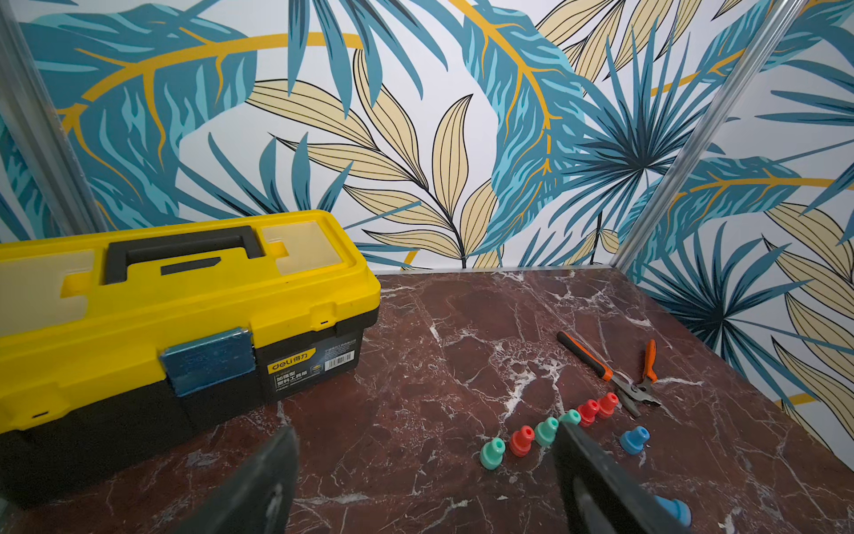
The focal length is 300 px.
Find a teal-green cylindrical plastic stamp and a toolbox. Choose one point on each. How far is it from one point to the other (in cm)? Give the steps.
Teal-green cylindrical plastic stamp: at (493, 449), depth ≈ 36.9 cm
Toolbox: at (161, 329), depth ≈ 24.6 cm
Difference in the image plane ≈ 34.3 cm
Depth difference = 36.9 - 24.6 = 12.3 cm
Total distance = sqrt(difference in the image plane^2 + depth difference^2) = sqrt(34.3^2 + 12.3^2) = 36.4 cm
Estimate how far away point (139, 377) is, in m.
0.243
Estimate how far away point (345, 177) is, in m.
0.539
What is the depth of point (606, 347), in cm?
61.4
